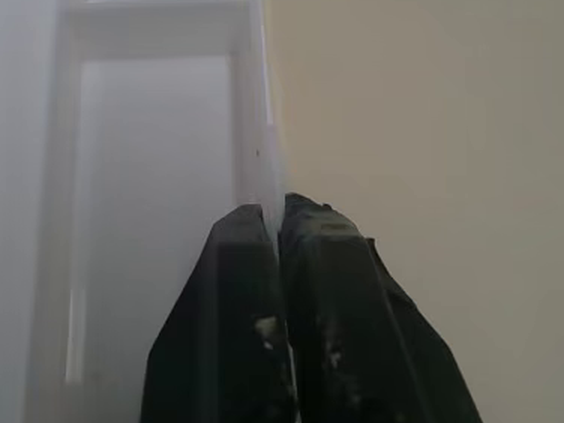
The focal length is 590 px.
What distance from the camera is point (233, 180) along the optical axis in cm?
11.2

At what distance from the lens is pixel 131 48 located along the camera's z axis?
0.122 metres

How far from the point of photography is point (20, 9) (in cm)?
12.4

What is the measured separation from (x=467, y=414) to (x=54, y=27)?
10.8 cm

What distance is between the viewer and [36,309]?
0.100 m

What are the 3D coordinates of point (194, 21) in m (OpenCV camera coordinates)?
(-0.019, -0.040, 0.122)

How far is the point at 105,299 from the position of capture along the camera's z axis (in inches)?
3.99

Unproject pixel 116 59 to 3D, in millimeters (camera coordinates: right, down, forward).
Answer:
(-35, -32, 121)

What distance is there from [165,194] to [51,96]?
0.033 m

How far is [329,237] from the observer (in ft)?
0.258

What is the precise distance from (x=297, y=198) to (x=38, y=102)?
0.058 metres

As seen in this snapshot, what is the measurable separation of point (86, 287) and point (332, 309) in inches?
2.09

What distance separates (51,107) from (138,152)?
0.069ft

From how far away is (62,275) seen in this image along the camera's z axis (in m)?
0.103

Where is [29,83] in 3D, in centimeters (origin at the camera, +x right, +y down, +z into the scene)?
(-5.3, -2.7, 11.7)

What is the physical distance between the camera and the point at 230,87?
12.0 cm

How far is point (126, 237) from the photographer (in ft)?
0.348
